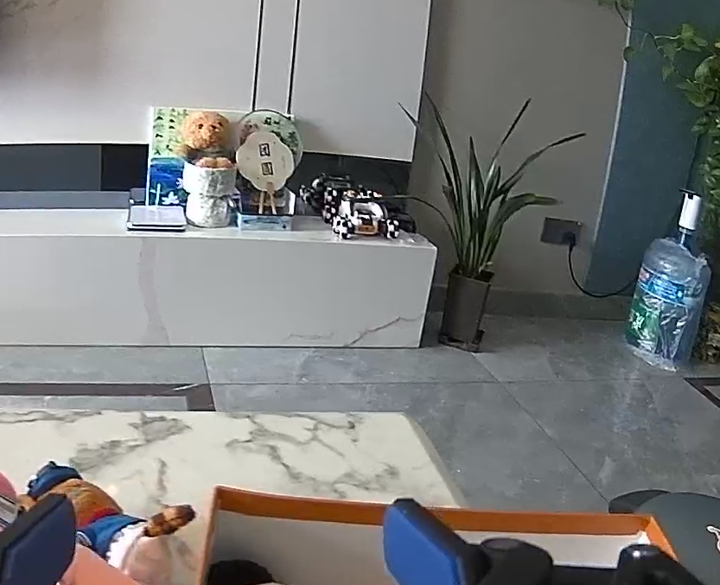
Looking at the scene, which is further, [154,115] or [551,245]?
[551,245]

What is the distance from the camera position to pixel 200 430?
0.60 metres

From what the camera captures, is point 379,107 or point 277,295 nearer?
point 277,295

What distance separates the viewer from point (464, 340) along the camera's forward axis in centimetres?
191.6

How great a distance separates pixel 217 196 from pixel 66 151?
45.5 cm

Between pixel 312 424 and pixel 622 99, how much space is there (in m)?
1.92

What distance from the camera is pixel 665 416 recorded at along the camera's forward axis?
5.614ft

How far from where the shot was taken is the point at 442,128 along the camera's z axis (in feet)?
6.25

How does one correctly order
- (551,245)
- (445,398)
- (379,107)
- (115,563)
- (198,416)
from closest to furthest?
(115,563), (198,416), (445,398), (379,107), (551,245)

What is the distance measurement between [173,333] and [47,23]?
2.971 ft

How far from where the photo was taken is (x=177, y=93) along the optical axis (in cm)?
164.6

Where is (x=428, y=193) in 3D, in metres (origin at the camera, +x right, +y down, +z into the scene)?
(0.214, -0.304, 1.977)

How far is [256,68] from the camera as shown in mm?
1687

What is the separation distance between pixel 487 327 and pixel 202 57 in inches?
46.95

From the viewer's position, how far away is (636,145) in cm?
216.2

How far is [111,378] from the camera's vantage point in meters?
1.43

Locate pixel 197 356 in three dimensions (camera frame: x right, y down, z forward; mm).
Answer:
(-409, 161, 1599)

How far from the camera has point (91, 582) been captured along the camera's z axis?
306mm

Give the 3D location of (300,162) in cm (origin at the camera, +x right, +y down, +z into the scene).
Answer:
(-16.3, -37.4, 183.1)

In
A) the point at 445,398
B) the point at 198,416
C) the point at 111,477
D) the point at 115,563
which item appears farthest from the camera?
the point at 445,398

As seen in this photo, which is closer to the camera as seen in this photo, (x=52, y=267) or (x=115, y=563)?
(x=115, y=563)

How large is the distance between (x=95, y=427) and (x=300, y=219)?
4.191 feet

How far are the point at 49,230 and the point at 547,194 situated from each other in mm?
1564
